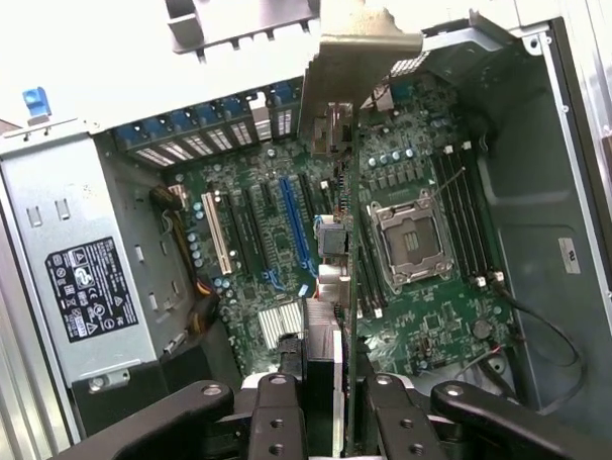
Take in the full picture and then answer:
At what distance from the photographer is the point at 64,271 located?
0.272 meters

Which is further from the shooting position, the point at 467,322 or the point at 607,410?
the point at 467,322

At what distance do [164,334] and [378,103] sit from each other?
0.291 metres

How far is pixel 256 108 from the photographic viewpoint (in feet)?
1.024

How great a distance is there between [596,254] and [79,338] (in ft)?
1.233

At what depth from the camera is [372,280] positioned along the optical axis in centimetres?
42.7

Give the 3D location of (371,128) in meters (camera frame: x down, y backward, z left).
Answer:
(-0.108, -0.427, -0.070)

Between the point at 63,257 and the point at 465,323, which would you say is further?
the point at 465,323

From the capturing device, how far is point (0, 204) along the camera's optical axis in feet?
0.880

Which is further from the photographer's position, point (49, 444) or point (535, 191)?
point (49, 444)

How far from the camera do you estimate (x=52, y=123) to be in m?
0.271

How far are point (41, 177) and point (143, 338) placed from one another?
132 mm

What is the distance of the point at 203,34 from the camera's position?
1.422 ft

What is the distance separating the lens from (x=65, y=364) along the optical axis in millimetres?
272

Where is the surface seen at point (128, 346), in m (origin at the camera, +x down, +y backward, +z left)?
(0.082, -0.275, 0.125)

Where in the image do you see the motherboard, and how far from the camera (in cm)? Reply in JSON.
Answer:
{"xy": [412, 312], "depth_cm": 43.2}

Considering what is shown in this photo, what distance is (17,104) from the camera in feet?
1.397

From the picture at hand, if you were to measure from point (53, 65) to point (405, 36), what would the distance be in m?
0.472
